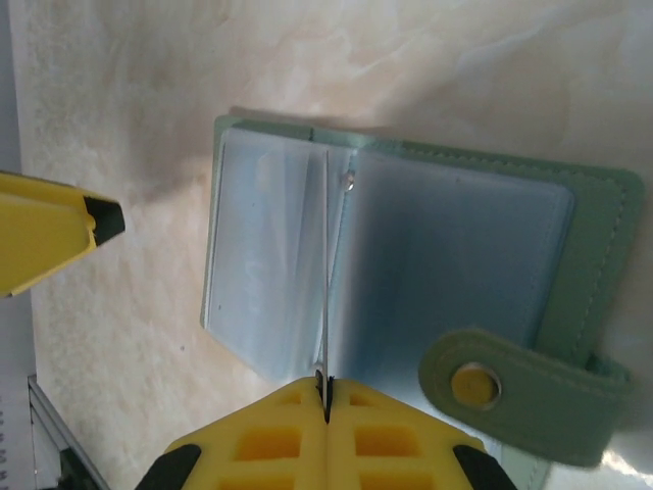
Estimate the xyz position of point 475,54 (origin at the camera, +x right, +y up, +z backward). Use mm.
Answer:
(40, 52, -106)

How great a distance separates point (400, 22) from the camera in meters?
0.121

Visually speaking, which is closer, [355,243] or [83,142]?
[355,243]

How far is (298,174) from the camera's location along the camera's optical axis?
5.56 inches

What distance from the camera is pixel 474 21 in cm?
10.6

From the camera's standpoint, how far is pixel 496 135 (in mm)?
104

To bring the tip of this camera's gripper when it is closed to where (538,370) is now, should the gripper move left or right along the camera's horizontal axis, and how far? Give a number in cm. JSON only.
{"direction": "right", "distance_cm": 4.3}

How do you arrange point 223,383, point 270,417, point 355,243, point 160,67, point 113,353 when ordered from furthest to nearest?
point 113,353, point 160,67, point 223,383, point 355,243, point 270,417

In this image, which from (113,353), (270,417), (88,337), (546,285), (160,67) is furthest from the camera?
(88,337)

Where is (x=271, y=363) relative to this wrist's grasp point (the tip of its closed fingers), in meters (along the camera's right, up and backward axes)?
(-0.022, -0.010, -0.065)

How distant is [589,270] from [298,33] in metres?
0.128

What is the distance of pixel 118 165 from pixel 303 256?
21.0cm

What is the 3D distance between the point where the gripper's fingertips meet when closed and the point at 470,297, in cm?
4.5

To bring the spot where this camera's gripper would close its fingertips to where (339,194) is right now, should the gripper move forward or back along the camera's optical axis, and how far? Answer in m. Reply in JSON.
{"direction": "forward", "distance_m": 0.040}

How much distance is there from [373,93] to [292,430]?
104mm

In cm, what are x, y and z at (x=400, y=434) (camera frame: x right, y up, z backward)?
(1.3, -3.2, -7.0)

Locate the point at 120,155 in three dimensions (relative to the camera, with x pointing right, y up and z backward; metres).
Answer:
(-0.145, 0.066, -0.281)

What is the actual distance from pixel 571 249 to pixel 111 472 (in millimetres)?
416

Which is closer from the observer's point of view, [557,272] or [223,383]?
[557,272]

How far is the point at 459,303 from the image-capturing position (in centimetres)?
10.6

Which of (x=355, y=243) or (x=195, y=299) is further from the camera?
(x=195, y=299)

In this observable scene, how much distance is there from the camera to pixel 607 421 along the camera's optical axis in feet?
0.261

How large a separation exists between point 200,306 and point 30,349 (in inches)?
21.69

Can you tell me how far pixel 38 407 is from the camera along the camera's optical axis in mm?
570

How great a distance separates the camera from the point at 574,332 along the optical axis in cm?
9.1

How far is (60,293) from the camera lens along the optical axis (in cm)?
43.1

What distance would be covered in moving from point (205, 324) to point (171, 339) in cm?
7.3
